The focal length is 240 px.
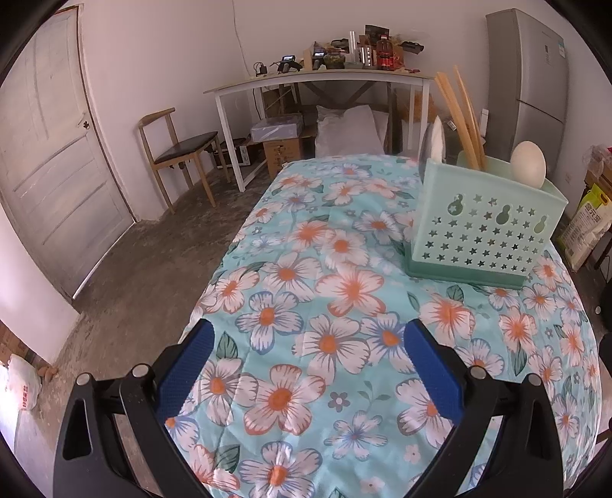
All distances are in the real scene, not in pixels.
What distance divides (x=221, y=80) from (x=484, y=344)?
2.48 meters

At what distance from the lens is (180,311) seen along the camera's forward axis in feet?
2.81

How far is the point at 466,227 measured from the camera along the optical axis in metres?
0.20

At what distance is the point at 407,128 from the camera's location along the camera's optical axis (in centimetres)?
147.5

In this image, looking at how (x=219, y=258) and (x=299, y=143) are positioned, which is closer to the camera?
(x=219, y=258)

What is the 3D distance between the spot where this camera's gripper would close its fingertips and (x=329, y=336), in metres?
0.09

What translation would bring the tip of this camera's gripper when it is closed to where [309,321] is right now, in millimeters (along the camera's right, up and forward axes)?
(3, -26, 92)

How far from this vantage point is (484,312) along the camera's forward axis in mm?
203

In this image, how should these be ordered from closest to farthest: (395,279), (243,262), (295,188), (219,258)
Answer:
1. (395,279)
2. (243,262)
3. (295,188)
4. (219,258)

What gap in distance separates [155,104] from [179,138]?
36.4cm

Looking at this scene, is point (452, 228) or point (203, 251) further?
point (203, 251)

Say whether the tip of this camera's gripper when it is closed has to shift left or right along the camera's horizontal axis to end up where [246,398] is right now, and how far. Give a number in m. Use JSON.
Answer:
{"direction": "left", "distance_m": 0.052}

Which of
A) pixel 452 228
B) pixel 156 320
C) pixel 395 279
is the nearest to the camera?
pixel 452 228

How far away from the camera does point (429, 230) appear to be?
0.22 metres

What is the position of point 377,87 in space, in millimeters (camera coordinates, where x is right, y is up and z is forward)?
(597, 1435, 1525)

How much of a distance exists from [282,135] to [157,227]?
1005mm

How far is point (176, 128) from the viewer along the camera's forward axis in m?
1.37

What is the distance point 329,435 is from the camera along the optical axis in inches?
5.88

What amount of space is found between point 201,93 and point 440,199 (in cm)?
209.8

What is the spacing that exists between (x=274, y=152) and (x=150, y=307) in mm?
1141

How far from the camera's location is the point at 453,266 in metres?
0.24

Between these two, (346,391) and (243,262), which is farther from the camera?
(243,262)

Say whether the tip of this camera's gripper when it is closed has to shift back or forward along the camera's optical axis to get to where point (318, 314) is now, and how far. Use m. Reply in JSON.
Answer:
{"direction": "forward", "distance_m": 0.098}

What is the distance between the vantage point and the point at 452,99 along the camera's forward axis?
16.7 cm

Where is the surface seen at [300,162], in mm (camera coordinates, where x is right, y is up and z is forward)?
(-14, 228, 528)

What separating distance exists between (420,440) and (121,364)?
105.7 centimetres

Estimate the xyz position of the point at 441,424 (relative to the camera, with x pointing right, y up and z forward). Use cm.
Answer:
(11.5, -14.0, 13.7)
